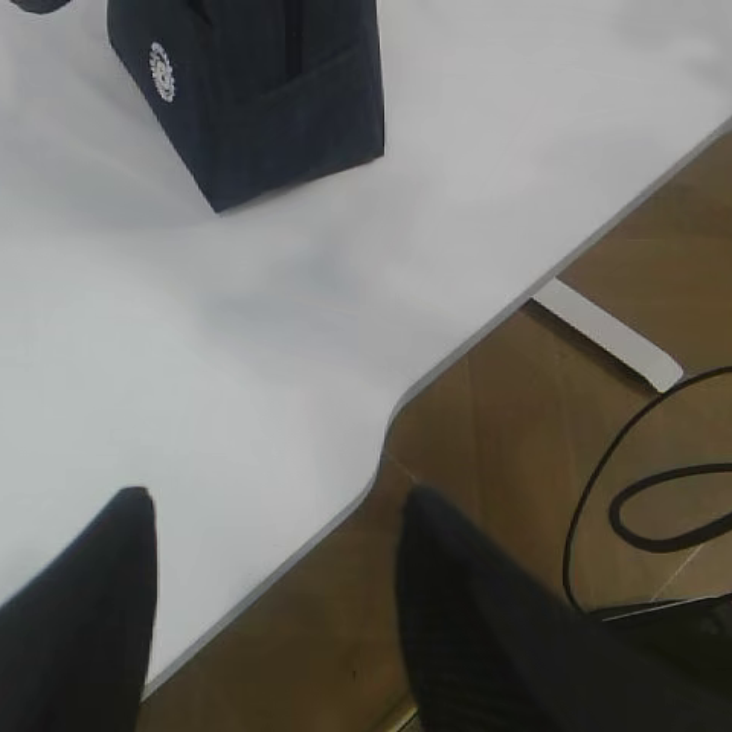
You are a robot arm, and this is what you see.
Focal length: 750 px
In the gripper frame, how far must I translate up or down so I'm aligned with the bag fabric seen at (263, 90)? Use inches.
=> The gripper should go 2.1 inches up.
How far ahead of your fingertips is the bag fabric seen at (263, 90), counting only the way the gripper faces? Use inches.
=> 13.7 inches ahead.
